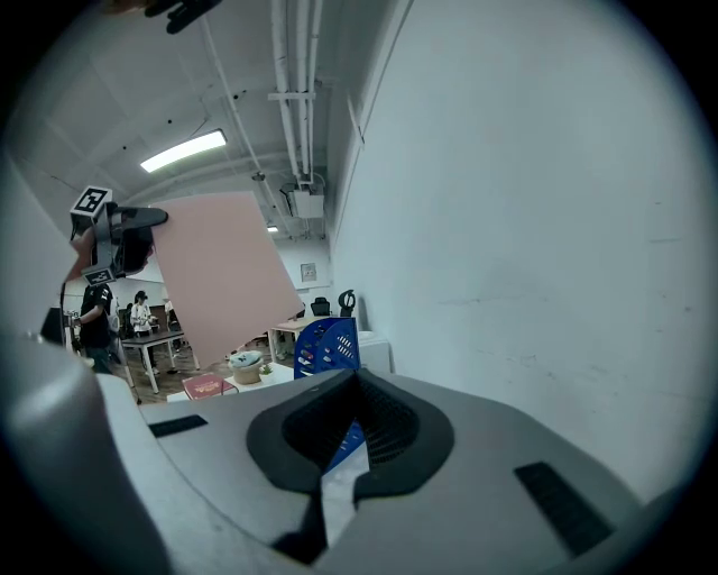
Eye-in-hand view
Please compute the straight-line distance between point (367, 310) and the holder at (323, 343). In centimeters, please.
110.6cm
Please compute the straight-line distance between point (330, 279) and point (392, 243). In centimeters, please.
452.9cm
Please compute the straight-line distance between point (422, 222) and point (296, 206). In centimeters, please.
310.9cm
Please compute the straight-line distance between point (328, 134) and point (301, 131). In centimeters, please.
101.6cm
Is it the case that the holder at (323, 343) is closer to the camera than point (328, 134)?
yes
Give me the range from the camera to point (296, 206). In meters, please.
2.979m
